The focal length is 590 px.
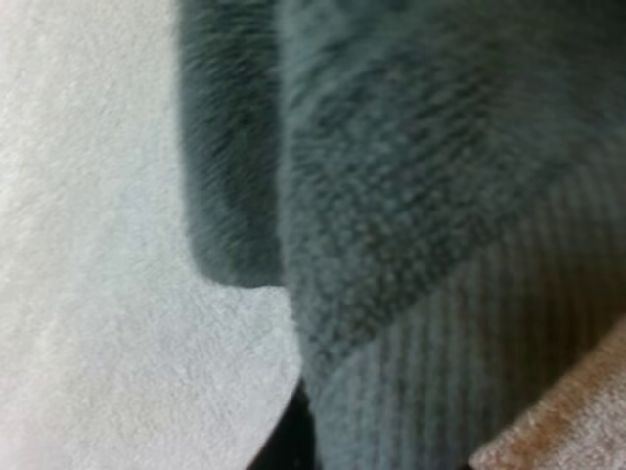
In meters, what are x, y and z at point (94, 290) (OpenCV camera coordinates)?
(-0.136, 0.026, 0.353)

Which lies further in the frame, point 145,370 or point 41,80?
point 41,80

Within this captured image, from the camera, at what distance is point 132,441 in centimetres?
32.6

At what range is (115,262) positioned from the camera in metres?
0.344

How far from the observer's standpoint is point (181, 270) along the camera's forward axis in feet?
1.028

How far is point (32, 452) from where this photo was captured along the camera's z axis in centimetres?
38.0

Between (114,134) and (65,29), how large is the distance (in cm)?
9.4

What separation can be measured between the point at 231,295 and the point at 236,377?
4.0cm

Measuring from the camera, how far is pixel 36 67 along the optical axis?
0.404m

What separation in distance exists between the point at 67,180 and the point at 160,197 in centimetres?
8.9

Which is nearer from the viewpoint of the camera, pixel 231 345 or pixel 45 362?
pixel 231 345

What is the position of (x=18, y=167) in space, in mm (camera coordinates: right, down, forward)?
(-210, -53, 409)

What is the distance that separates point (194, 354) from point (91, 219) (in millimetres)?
117

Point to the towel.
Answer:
(412, 197)

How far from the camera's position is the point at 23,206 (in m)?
0.402

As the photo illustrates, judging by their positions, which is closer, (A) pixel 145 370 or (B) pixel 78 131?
(A) pixel 145 370

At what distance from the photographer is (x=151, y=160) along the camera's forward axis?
33.2cm

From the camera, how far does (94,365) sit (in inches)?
13.74
